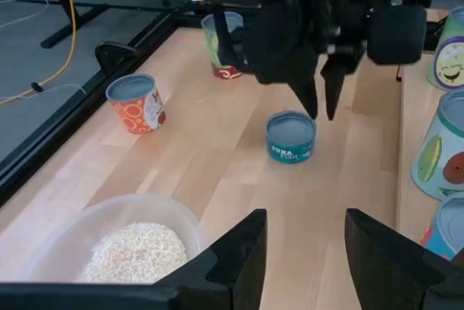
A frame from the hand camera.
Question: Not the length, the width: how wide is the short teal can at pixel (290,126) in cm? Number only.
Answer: 5.8

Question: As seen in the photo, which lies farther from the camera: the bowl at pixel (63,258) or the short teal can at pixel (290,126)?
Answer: short teal can

